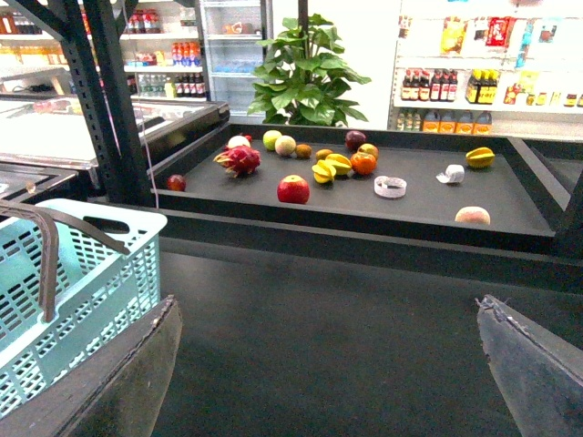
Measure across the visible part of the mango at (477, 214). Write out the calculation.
Physical span ≈ 7.8 cm
Edge pixels: (457, 213), (489, 216)
Span in the image = sqrt((489 - 457)^2 + (216 - 213)^2) = 32 px
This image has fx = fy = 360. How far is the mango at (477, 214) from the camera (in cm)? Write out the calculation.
Depth = focal length * physical span / span in the image = 360 * 7.8 / 32 = 87.8 cm
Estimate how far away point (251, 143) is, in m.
1.583
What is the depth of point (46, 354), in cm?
39.3
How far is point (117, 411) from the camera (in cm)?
7.1
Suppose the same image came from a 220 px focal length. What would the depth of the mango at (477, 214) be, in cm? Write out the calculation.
Depth = focal length * physical span / span in the image = 220 * 7.8 / 32 = 53.6 cm
